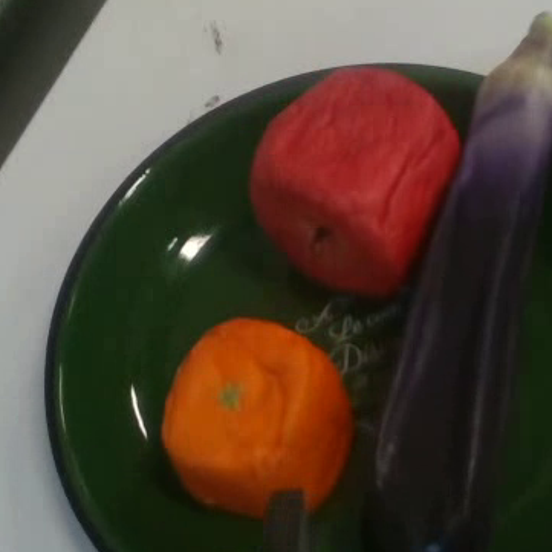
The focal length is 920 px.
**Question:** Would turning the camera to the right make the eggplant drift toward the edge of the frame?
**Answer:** no

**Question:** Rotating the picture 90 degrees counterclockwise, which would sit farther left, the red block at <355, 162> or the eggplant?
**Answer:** the red block

